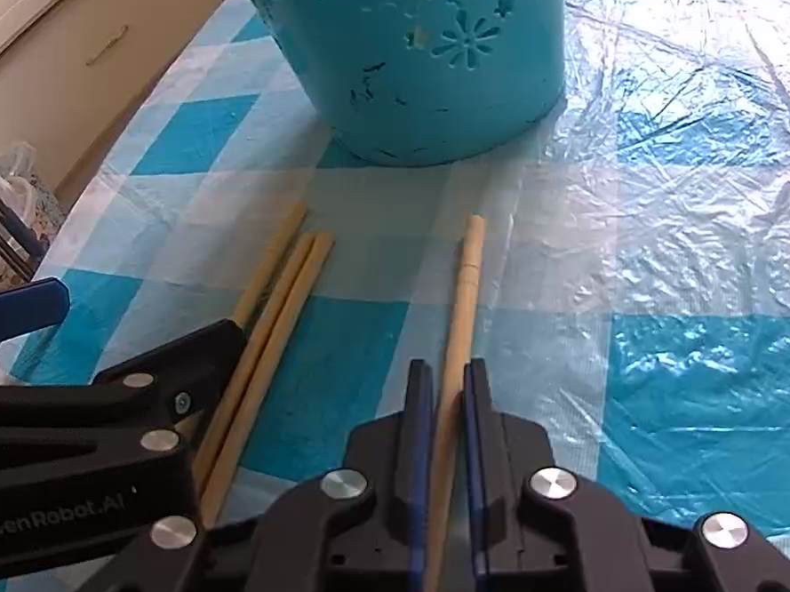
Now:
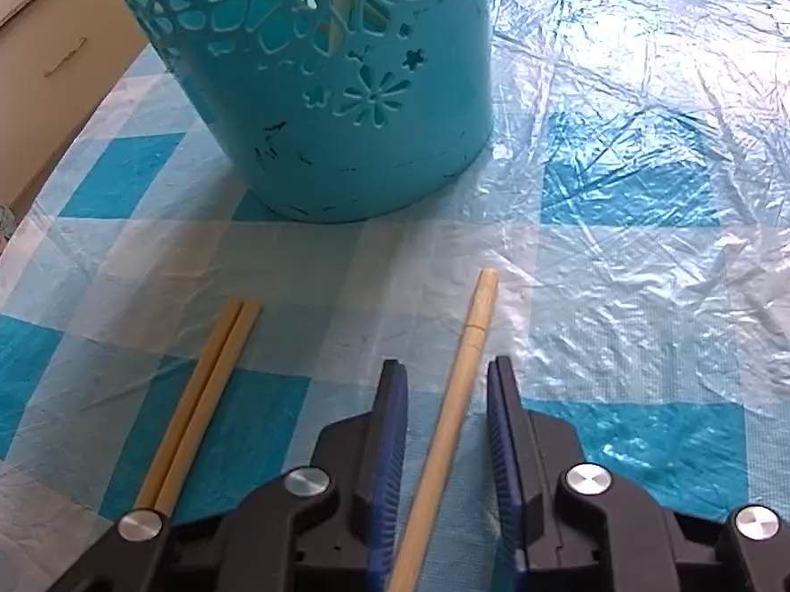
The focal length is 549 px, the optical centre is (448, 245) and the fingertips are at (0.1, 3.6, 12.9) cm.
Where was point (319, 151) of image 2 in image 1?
[414, 92]
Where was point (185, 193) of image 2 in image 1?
[266, 145]
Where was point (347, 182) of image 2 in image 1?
[438, 123]
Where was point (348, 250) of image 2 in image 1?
[438, 188]
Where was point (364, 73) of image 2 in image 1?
[461, 18]
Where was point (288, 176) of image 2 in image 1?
[381, 118]
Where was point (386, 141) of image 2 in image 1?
[477, 84]
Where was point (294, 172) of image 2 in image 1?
[388, 113]
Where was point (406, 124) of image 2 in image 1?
[495, 68]
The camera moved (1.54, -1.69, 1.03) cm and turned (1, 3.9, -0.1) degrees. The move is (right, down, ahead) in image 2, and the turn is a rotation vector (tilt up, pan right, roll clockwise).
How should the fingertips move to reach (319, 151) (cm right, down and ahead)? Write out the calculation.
Same point in image 1: (414, 92)
Lens distortion: small
Without the rotation = (414, 92) rotated by (-1, -3.9, 0.1) degrees = (377, 101)
Parallax in x = 377 - 319 = 58 px
Pixels from centre = 377 - 448 = -71 px
Depth = (focal length × move right - pixels from centre × move ahead) / parallax = (549 × 1.54 - (-71) × 1.03) / 58 = (845.46 - (-73.13)) / 58 = 918.59 / 58 = 15.8 cm
Right of the camera = (x - centre x) × depth / focal length = (319 - 448) × 15.8 / 549 = -3.7 cm
Down from the camera = (y - centre y) × depth / focal length = (151 - 245) × 15.8 / 549 = -2.7 cm
Offset = (right, down, depth) - fingertips = (-3.7, -2.7, 15.8) - (0.1, 3.6, 12.9) = (-3.8, -6.3, 2.9) cm
Would the fingertips close on that exact spot? no
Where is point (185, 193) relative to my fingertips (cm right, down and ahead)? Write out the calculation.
Same point in image 1: (266, 145)
Lens distortion: large, but it mostly cancels out here
Without the rotation = (266, 145) rotated by (-1, -3.9, 0.1) degrees = (224, 152)
Parallax in y = 152 - 193 = -41 px
Pixels from centre = 152 - 245 = -93 px
Depth = (focal length × move down - pixels from centre × move ahead) / parallax = (549 × (-1.69) - (-93) × 1.03) / (-41) = (-927.81 - (-95.79)) / (-41) = -832.02 / (-41) = 20.3 cm
Right of the camera ≈ -10.7 cm
Down from the camera ≈ -2.1 cm
Offset = (right, down, depth) - fingertips = (-10.7, -2.1, 20.3) - (0.1, 3.6, 12.9) = (-10.8, -5.7, 7.4) cm
Would the fingertips close on that exact spot? no
